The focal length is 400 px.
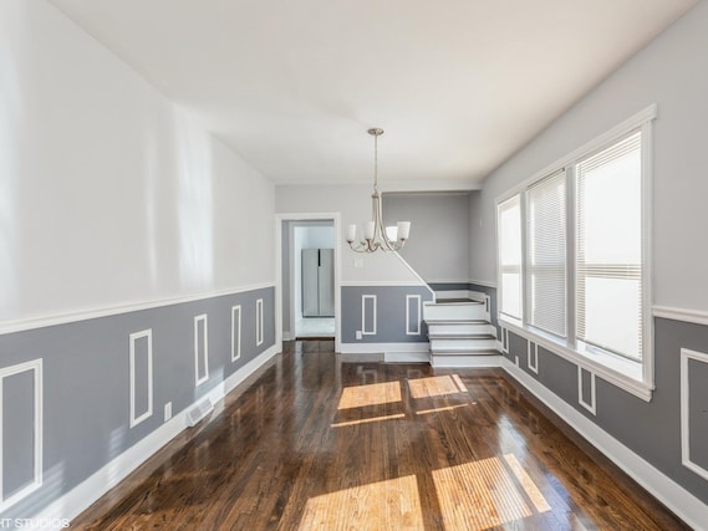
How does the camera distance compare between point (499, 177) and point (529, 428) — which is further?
point (499, 177)

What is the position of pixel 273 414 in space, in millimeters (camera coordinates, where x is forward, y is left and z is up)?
(3469, 692, -1286)

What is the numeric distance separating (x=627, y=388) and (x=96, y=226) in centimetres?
324

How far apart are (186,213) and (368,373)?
2.75 m

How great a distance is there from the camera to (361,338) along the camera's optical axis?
233 inches

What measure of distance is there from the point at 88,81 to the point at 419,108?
2171mm

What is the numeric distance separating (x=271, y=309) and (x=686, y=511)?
15.6ft

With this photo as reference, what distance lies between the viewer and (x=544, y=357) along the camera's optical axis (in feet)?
12.0

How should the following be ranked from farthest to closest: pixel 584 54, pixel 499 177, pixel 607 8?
pixel 499 177
pixel 584 54
pixel 607 8

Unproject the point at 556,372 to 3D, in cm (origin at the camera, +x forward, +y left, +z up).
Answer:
(339, -175, -92)

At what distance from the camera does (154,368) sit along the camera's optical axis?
110 inches

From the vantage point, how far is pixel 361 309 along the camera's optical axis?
5910 mm

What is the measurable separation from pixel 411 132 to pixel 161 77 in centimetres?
206

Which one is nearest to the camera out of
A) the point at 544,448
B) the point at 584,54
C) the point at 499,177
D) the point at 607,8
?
the point at 607,8

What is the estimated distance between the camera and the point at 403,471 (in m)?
2.47

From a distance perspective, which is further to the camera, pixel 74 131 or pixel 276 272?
pixel 276 272

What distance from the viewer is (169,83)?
276cm

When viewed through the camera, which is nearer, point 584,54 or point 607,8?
point 607,8

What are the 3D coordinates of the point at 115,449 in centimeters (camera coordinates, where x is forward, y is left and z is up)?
(239, 139, -108)

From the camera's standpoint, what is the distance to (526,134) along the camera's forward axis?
3.75 meters

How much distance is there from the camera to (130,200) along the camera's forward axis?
2.57 metres

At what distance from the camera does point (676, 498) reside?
1.98 metres

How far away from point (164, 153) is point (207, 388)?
80.3 inches
